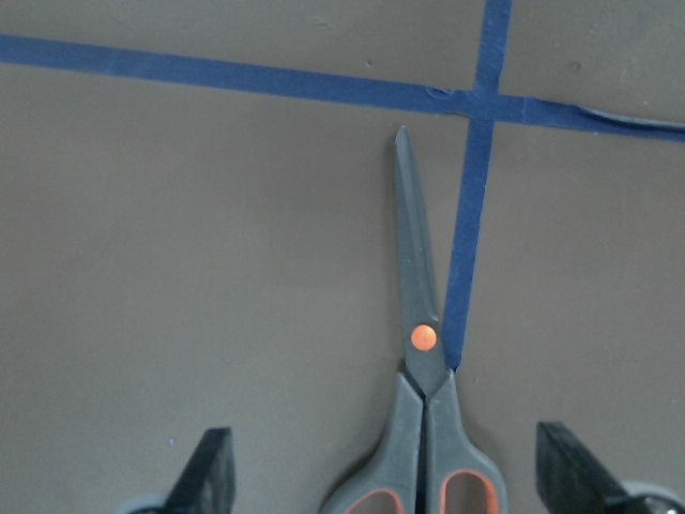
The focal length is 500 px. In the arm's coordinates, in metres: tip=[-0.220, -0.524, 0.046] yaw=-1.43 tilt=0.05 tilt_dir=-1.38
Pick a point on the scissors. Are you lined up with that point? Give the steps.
Scissors: pixel (424, 450)
Spot straight below the gripper: (368, 388)
Offset right in the picture ~ 0.022 m
Offset up in the picture ~ -0.026 m
Picture right, in the arm's axes = (cos(yaw), sin(yaw)) = (cos(-1.43), sin(-1.43)) = (0.140, -0.990)
Picture up, in the arm's axes = (-sin(yaw), cos(yaw)) = (0.990, 0.140)
Move = offset right * picture right + offset up * picture up = 0.022 * (0.140, -0.990) + (-0.026) * (0.990, 0.140) = (-0.023, -0.025) m
New position = tip + move = (-0.220, -0.524) + (-0.023, -0.025) = (-0.243, -0.549) m
Length of the move = sqrt((-0.023)**2 + (-0.025)**2) = 0.034 m
Lined up (within 0.02 m)? 0.034 >= 0.02, so no
